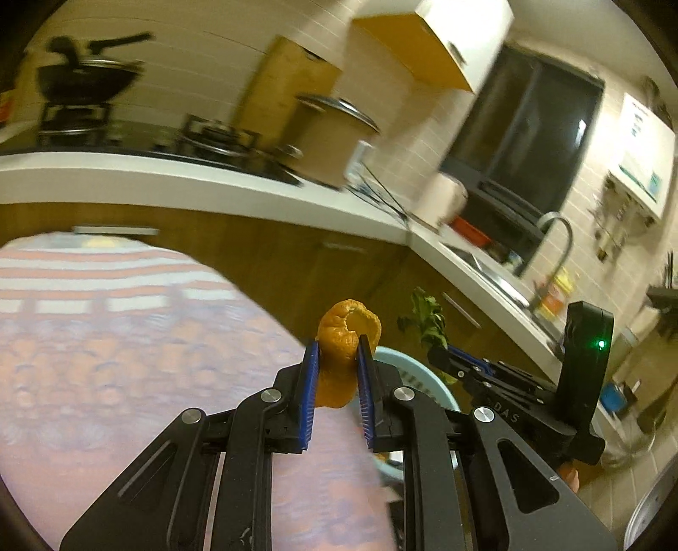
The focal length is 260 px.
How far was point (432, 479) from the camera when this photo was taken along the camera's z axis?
4.5 cm

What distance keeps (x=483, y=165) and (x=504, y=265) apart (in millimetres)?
569

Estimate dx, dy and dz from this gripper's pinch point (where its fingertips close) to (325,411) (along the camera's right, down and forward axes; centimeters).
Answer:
(-1.4, 10.5, 12.4)

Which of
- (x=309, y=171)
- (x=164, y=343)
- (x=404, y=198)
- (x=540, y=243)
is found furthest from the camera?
(x=404, y=198)

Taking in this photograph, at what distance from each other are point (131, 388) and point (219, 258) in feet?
1.044

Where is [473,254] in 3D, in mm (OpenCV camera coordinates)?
(609, -119, 1062)

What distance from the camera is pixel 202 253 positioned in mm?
414

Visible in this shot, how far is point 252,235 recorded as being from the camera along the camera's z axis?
458 millimetres

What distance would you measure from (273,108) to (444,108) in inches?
32.97

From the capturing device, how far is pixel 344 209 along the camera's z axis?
0.560 meters

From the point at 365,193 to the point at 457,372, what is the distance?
33.53 inches

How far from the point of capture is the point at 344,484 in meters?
0.186

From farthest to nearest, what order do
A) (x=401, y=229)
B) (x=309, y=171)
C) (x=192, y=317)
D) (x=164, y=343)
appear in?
1. (x=401, y=229)
2. (x=309, y=171)
3. (x=192, y=317)
4. (x=164, y=343)

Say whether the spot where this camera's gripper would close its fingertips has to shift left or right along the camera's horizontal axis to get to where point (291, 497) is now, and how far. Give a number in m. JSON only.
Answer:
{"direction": "left", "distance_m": 0.039}

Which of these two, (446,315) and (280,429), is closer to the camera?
(280,429)

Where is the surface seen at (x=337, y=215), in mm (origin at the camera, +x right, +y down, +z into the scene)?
(-2, -138, 543)

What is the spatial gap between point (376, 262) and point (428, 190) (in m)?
0.470

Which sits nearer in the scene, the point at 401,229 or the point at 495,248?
the point at 401,229

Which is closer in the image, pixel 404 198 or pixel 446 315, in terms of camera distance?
pixel 446 315

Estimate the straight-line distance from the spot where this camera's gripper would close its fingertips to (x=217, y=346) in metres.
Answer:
0.176

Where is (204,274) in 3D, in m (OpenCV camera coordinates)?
(-0.184, -0.009, 0.321)

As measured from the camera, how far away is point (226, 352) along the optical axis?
248 millimetres

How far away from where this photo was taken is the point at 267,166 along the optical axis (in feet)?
1.791

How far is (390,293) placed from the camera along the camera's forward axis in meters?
0.829

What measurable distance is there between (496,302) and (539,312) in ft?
1.635

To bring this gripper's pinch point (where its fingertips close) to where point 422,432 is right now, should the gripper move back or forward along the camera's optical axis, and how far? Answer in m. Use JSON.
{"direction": "back", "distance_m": 0.070}

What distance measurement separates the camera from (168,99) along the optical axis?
0.546 meters
